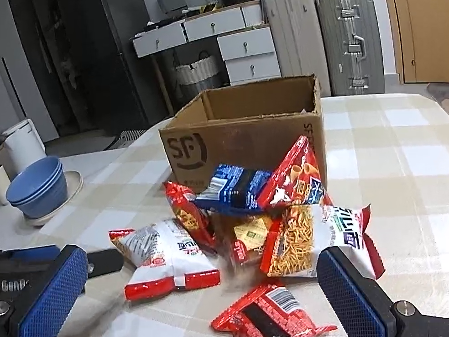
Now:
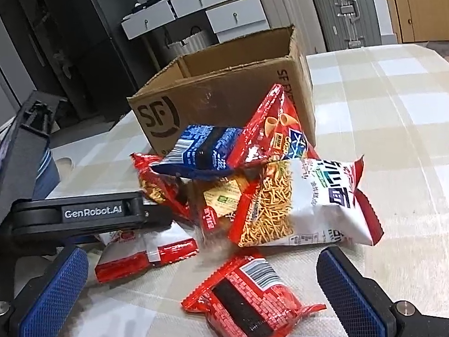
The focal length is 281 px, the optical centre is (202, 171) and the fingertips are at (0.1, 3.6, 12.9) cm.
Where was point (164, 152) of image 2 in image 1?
[188, 183]
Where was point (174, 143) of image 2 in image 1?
[205, 178]
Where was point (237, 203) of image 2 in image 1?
[264, 239]
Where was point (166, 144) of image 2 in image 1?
[190, 176]
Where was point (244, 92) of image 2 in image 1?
[270, 138]
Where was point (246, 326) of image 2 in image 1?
out of view
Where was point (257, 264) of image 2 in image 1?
[280, 292]
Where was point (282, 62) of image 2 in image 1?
[309, 116]
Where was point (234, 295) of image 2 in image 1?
[263, 317]
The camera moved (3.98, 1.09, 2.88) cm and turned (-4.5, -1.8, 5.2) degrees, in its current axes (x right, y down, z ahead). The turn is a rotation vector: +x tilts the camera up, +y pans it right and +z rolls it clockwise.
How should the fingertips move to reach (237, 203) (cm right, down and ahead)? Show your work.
In image 1: (264, 239)
Lens distortion: too large to triangulate
Depth by eye ~ 20.8 cm
Right of the camera = (x - centre x) * depth / focal length = (237 - 202) * 20.8 / 281 = 2.6 cm
Down from the camera = (y - centre y) * depth / focal length = (203 - 171) * 20.8 / 281 = 2.4 cm
Offset = (right, down, depth) - fingertips = (2.6, 2.4, 20.8) - (0.1, 3.6, 12.9) = (2.5, -1.2, 7.9) cm
Would the fingertips close on that exact spot? no
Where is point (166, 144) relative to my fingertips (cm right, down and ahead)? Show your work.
In image 1: (190, 176)
Lens distortion: small
Corrected for the turn = (190, 176) rotated by (4.5, 1.8, -5.2) degrees = (198, 155)
Shift in x = 198 - 166 = 32 px
Pixels from centre = 198 - 202 = -4 px
Depth = (focal length * move right - pixels from centre * move ahead) / shift = (281 * 3.98 - (-4) * 2.88) / 32 = (1118.38 - (-11.52)) / 32 = 1129.9 / 32 = 35.3 cm
Right of the camera = (x - centre x) * depth / focal length = (166 - 202) * 35.3 / 281 = -4.5 cm
Down from the camera = (y - centre y) * depth / focal length = (144 - 171) * 35.3 / 281 = -3.4 cm
Offset = (right, down, depth) - fingertips = (-4.5, -3.4, 35.3) - (0.1, 3.6, 12.9) = (-4.6, -7.0, 22.4) cm
Would the fingertips close on that exact spot? no
